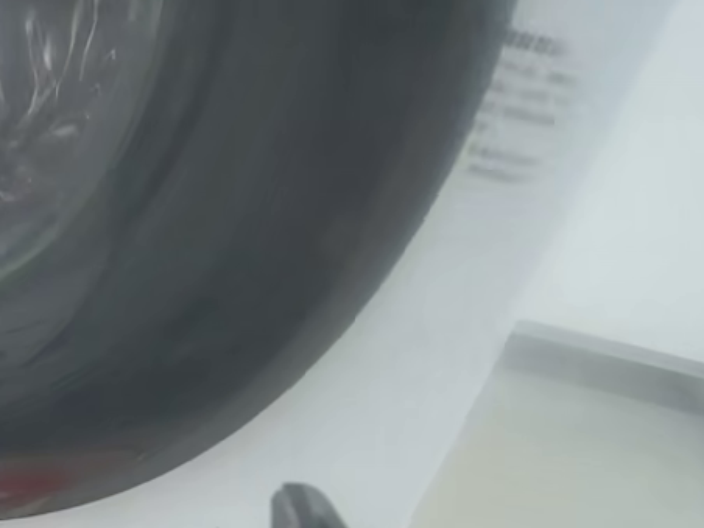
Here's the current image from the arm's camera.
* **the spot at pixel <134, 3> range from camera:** 255 mm
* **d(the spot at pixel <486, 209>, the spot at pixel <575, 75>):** 44 mm
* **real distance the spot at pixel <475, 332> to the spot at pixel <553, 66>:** 91 mm
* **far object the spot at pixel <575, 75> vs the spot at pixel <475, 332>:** the spot at pixel <475, 332>
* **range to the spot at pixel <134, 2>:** 255 mm
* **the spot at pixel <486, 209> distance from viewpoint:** 283 mm
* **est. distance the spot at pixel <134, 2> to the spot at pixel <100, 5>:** 20 mm
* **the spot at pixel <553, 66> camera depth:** 263 mm
